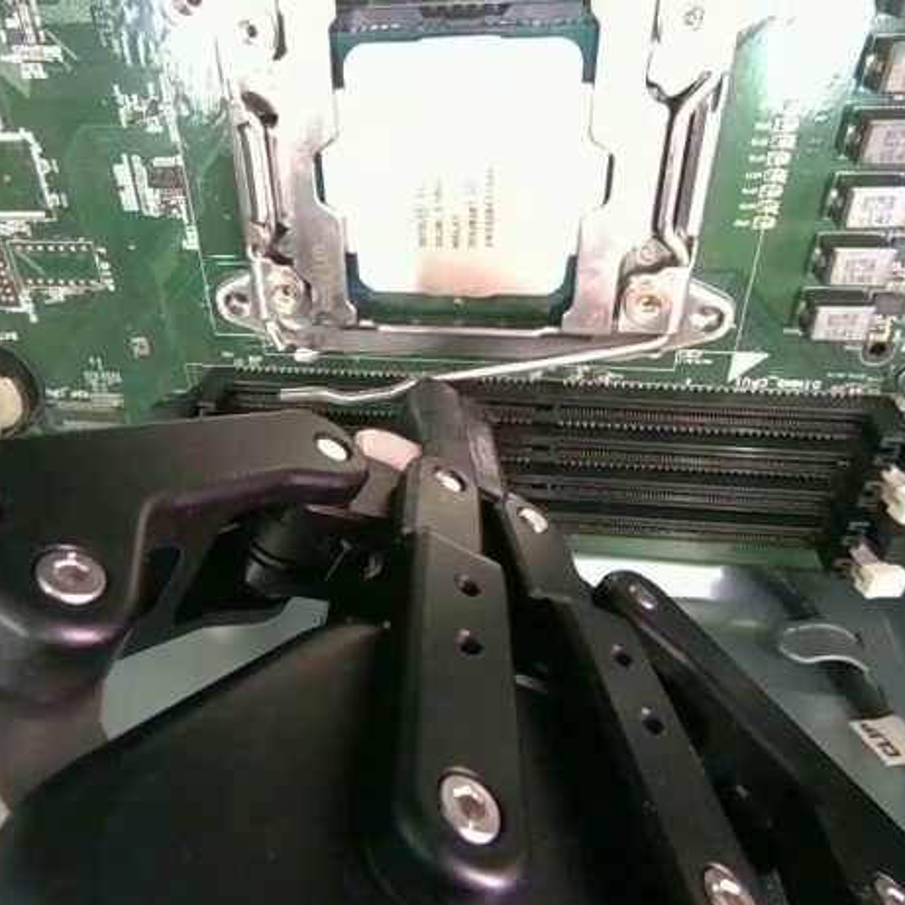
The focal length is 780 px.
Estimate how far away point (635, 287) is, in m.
0.143
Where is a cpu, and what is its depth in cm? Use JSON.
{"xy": [454, 175], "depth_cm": 13.5}
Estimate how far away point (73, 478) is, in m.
0.081
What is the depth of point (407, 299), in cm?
15.2
